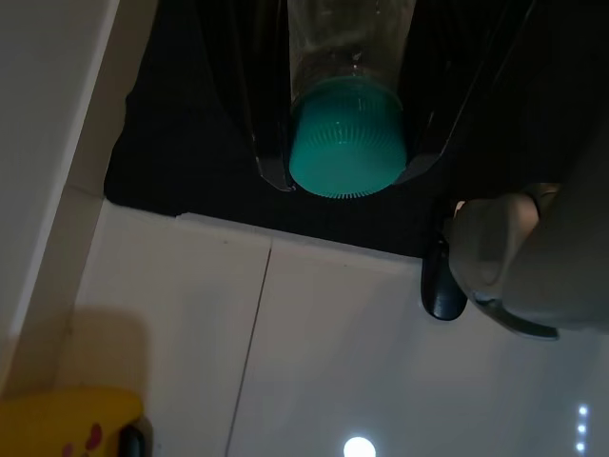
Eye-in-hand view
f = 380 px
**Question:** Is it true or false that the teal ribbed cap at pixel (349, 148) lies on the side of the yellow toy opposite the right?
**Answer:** false

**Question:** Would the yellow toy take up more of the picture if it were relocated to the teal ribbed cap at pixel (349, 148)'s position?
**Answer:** yes

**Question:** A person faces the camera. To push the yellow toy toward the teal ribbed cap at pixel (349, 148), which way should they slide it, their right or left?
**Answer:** left

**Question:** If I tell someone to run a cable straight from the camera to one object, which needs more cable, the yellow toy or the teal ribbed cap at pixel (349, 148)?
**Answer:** the yellow toy

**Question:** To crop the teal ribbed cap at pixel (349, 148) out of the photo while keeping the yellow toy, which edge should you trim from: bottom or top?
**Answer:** top

